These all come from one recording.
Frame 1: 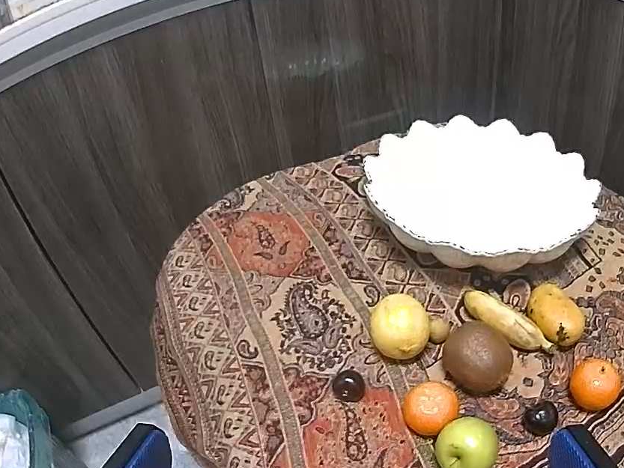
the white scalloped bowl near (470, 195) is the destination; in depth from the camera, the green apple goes farther
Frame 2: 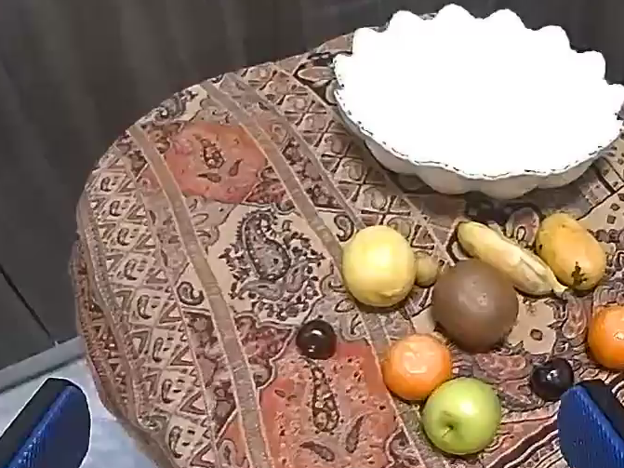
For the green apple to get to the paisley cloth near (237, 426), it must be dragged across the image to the left.
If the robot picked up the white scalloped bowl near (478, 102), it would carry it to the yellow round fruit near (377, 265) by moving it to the left in the frame.
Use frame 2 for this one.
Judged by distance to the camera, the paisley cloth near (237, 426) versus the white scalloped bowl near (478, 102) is closer.
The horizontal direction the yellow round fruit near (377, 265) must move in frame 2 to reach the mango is right.
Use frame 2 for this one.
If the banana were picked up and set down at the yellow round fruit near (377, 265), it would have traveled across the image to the left.
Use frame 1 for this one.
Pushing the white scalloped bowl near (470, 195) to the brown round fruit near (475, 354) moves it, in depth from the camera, closer
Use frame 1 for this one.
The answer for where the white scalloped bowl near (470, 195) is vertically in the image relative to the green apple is up.
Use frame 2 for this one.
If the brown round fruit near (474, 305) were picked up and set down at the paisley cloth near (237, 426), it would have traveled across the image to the left.
